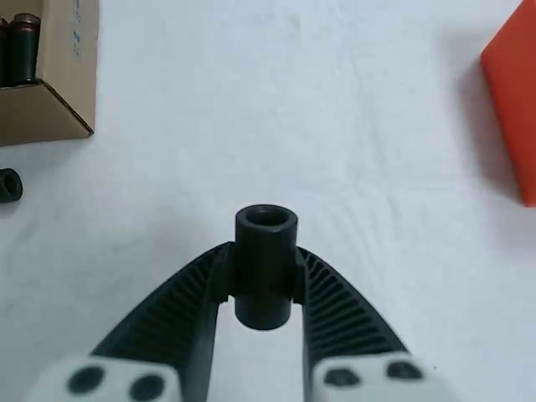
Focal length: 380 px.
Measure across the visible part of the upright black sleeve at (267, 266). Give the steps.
Actual span ~ 4.4 cm
Edges: (267, 204), (267, 330)
Span in pixels = 330 - 204 = 126 px
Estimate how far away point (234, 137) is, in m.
0.216
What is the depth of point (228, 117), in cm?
21.9
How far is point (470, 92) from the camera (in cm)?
22.4
